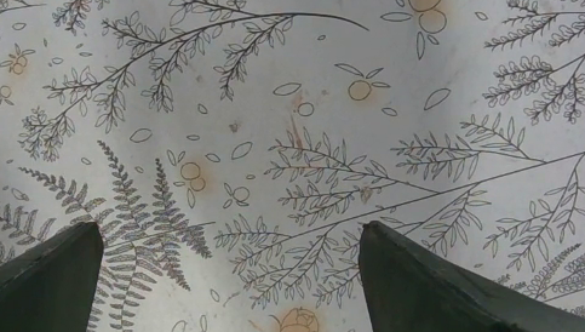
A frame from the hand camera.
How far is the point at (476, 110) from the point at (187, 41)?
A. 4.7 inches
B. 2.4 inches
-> A. 4.7 inches
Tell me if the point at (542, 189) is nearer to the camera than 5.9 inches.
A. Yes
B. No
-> B. No
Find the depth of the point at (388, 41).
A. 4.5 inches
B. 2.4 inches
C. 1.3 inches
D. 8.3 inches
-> D. 8.3 inches
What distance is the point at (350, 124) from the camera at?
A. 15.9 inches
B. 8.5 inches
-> B. 8.5 inches
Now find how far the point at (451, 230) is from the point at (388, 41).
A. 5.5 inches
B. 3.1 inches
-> B. 3.1 inches
